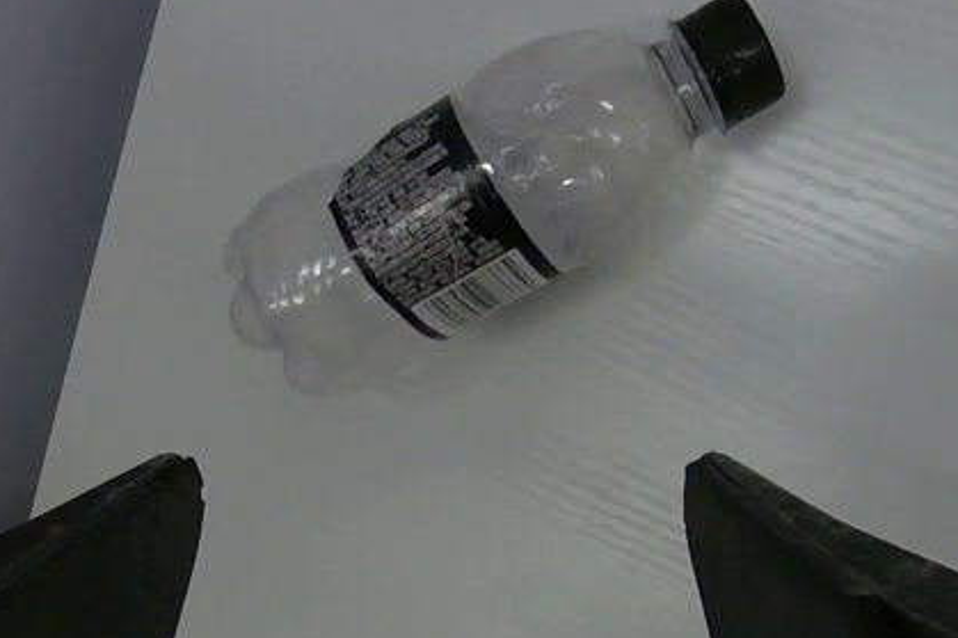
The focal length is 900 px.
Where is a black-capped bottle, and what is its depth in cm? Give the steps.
Location: (467, 209)
Edge pixels: (452, 94), (553, 278)
Apparent span = sqrt((553 - 452)**2 + (278 - 94)**2) = 210 px
Real span ~ 5.5 cm
Distance from the camera = focal length * real span / apparent span = 900 * 5.5 / 210 = 23.6 cm
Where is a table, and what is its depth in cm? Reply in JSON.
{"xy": [924, 266], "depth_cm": 23.2}
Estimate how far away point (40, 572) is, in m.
0.10
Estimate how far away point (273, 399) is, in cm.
32.2
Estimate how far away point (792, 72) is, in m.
0.24
